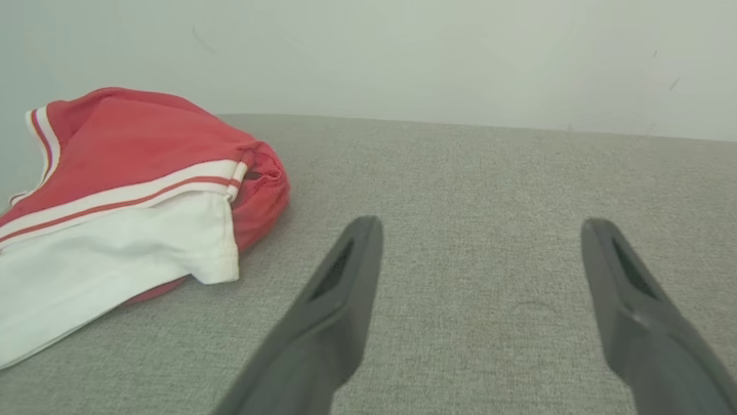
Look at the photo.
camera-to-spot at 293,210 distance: 329 millimeters
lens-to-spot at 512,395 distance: 201 millimeters
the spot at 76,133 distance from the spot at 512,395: 333 millimeters
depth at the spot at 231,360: 234 millimeters
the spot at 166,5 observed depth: 635 millimeters
